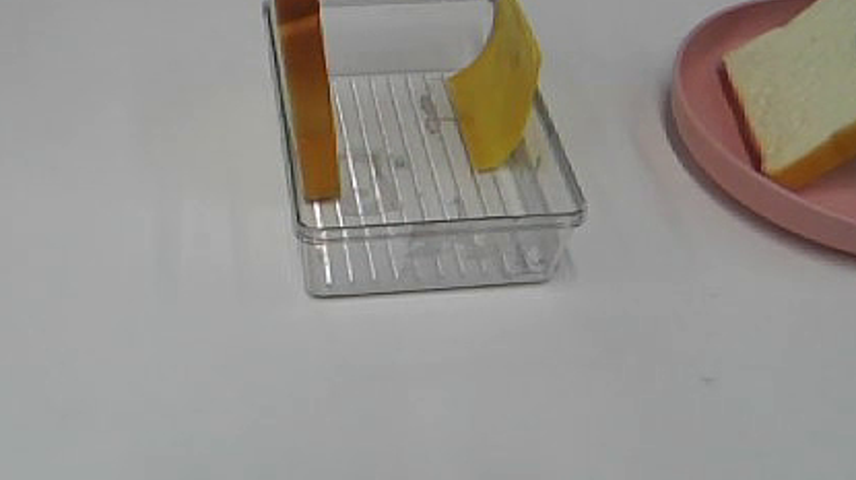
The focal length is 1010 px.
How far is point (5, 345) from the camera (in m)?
0.45
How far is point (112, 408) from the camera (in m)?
0.43
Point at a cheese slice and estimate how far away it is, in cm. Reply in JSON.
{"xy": [491, 91], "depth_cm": 53.2}
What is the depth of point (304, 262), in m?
0.48
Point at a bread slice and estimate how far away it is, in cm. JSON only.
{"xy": [821, 101], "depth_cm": 51.8}
